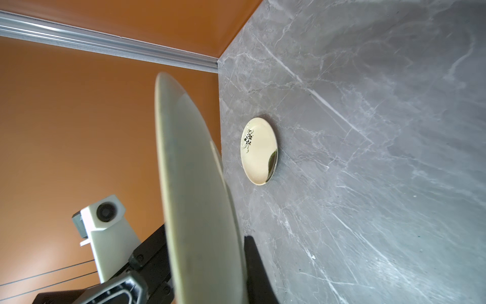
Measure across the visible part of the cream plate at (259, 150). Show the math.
Real span ≈ 15.2 cm
Edge pixels: (257, 117), (260, 184)
Span in pixels = √((260 − 257)² + (184 − 117)²) = 67 px
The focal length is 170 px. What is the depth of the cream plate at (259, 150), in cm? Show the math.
Distance from the camera = focal length × real span ÷ span in pixels = 170 × 15.2 ÷ 67 = 38.6 cm
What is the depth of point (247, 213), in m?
0.497
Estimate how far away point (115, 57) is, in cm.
56.0
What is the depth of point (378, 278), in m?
0.213
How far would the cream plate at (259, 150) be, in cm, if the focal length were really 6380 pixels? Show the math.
Distance from the camera = focal length × real span ÷ span in pixels = 6380 × 15.2 ÷ 67 = 1447.4 cm
